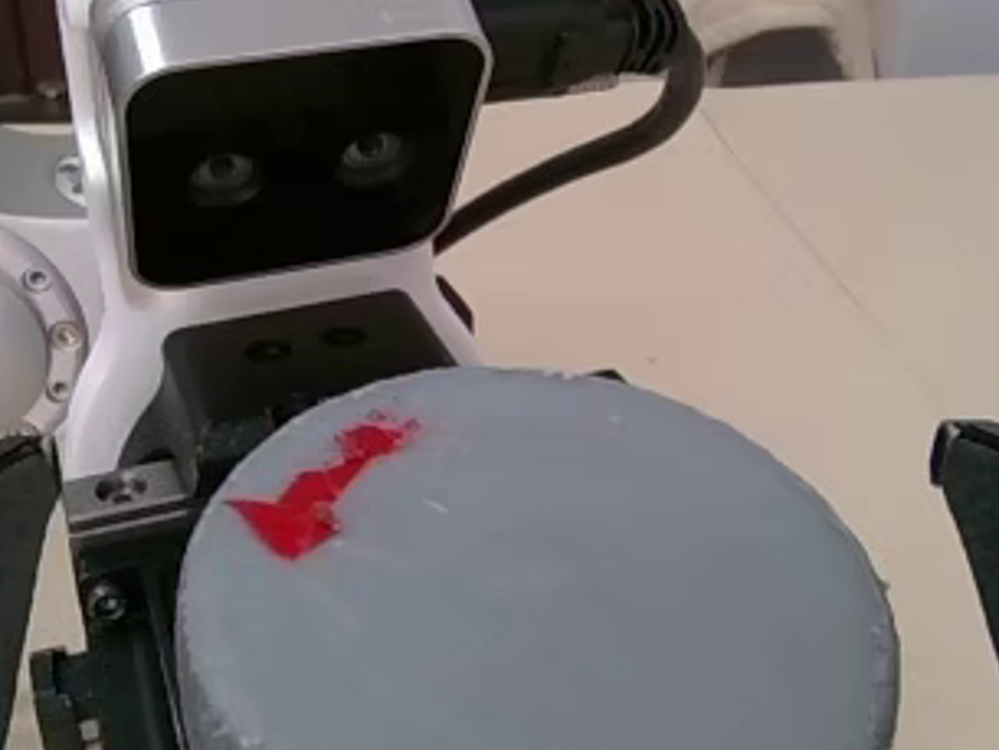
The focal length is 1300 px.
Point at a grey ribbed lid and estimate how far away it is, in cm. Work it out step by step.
Pixel: (548, 722)
Edge pixels: (183, 642), (893, 716)
Size in pixels = √((893 − 183)² + (716 − 642)²) = 714 px
Physical size ≈ 4.4 cm
Depth = focal length × physical size ÷ size in pixels = 1300 × 4.4 ÷ 714 = 8.0 cm
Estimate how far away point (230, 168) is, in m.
0.15
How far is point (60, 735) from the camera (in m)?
0.16
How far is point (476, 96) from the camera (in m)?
0.15
